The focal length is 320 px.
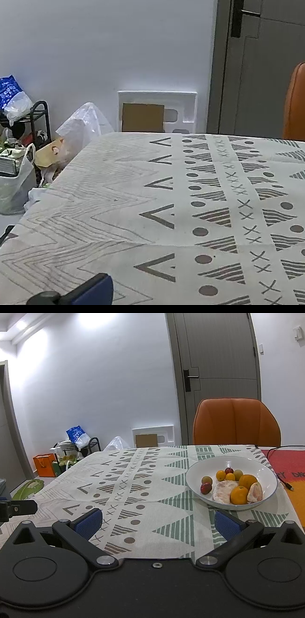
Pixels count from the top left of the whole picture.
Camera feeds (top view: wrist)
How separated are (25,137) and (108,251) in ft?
5.737

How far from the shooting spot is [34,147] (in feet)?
5.718

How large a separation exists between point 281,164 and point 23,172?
1.466m

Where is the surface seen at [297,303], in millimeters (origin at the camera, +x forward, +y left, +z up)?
(256, -136, -143)

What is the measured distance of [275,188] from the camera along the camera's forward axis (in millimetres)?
440

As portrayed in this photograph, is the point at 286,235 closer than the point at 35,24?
Yes

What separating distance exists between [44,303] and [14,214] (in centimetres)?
180.0

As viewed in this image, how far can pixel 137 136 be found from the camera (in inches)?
25.87

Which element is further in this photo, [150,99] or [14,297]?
[150,99]

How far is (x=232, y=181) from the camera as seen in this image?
477mm

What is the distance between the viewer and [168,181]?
476 millimetres

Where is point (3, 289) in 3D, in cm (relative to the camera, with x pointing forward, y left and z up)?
(28.0, 16.1, -13.2)

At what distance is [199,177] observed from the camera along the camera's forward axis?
0.490 m

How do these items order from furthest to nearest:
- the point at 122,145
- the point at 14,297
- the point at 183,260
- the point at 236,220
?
1. the point at 122,145
2. the point at 236,220
3. the point at 183,260
4. the point at 14,297

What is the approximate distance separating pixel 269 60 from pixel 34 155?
4.697 ft

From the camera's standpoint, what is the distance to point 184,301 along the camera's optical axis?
0.890 feet

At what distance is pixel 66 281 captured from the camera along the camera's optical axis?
0.297 metres

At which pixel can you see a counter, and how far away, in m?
[112, 215], 0.397 m
